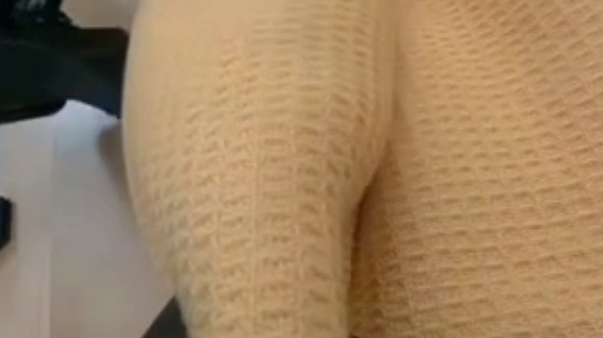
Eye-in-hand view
1. How far away does the point at [462, 151] sit from the point where this was shot? No need to be exact.
13 cm
2. Between the point at [51, 26] and the point at [549, 280], what's the distance? No need to be exact.
17 cm
3. The point at [51, 180] and the point at [462, 151]: distance? No need to be exact.
14 cm
4. distance from camera to the point at [51, 180]? No need to be exact.
21 cm
5. Along the viewing direction, how far away is the point at [32, 190]? No need to be exact.
22 cm
6. Depth to the point at [432, 157], please. No need to be exact.
13 cm
7. How far away does the point at [88, 278] sit from the point where this was shot? No need to be exact.
18 cm
8. Looking at this photo, what's the depth of the point at [51, 26]? No need to be exact.
21 cm
